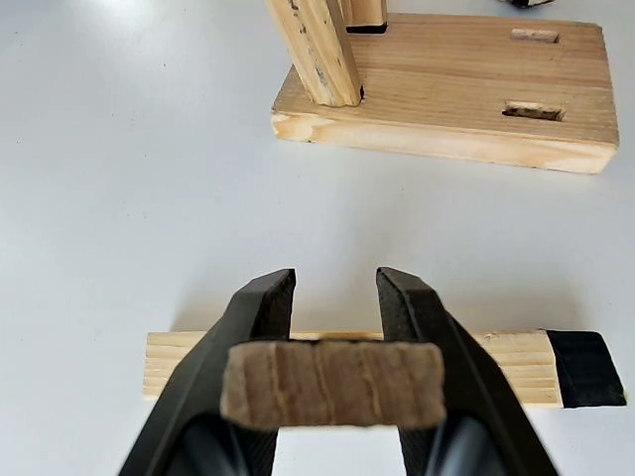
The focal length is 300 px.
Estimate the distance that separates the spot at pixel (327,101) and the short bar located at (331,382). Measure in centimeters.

21.0cm

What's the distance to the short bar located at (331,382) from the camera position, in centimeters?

5.3cm

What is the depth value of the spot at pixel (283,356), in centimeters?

5.4cm

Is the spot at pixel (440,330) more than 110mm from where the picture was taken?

no

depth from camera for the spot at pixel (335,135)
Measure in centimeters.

22.6cm

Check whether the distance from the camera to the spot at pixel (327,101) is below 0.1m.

no

